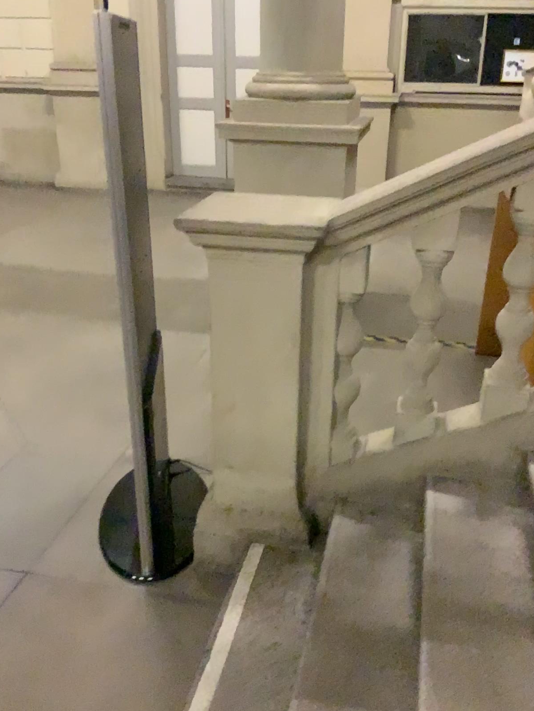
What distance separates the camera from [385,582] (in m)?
2.05

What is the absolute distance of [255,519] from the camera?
8.21 feet

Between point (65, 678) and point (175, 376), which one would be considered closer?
point (65, 678)

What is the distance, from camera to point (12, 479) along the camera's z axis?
10.2 ft

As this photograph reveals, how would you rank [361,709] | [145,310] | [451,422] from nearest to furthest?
[361,709] < [451,422] < [145,310]

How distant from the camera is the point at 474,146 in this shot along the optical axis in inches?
77.6

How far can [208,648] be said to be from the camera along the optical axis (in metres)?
2.18

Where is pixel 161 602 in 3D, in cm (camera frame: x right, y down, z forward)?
(-36, 84, 241)

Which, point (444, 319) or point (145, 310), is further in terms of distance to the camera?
point (444, 319)

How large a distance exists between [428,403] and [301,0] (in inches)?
97.7

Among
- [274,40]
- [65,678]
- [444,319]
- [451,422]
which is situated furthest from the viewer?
[444,319]

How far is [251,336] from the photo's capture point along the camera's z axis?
225 cm

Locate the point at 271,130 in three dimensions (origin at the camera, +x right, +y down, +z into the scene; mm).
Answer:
(29, -1380, 4365)

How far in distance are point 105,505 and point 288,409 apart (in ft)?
3.23

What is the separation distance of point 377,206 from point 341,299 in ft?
1.02

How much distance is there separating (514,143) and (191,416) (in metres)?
1.92

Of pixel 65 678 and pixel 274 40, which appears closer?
pixel 65 678

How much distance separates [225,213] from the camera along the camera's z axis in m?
2.11

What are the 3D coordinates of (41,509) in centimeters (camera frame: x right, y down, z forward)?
(-91, 62, 289)

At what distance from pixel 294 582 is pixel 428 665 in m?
0.71

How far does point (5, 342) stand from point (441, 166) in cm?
335

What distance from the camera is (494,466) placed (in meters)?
2.30

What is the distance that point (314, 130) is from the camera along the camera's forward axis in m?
4.31
